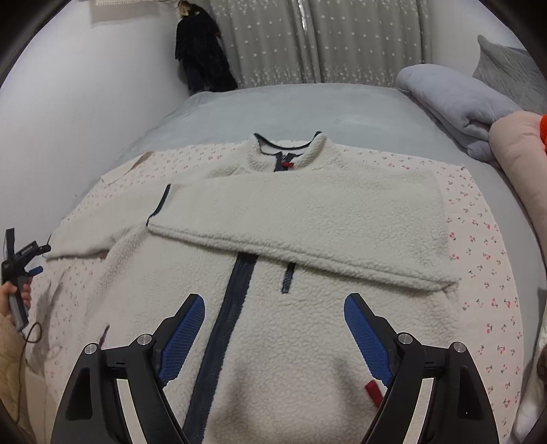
Tell me whether point <218, 132> is closer to the camera than the cream fleece jacket seen at <307, 222>. (yes/no)
no

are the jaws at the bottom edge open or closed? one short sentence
They're open.

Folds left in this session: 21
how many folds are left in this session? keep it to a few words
21 folds left

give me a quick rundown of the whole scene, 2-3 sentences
A cream garment with dark trim is spread out on a bed with a spotted sheet, with part of it folded over on top. Pillows and bunched bedding sit along the right side, and there's a padded headboard and a curtain at the back. Black gripper fingers come in from the bottom edge, and another dark device is at the left edge by the end of a sleeve.

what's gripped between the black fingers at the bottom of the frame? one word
Nothing

